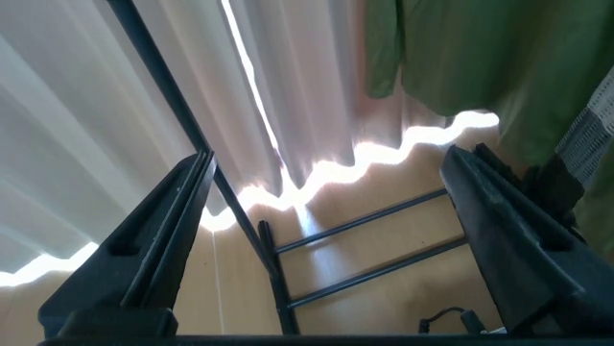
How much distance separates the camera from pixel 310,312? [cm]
79.4 cm
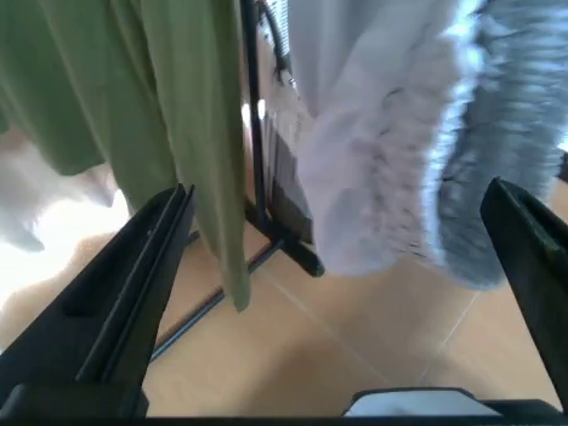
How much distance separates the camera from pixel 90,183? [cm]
88.9 cm
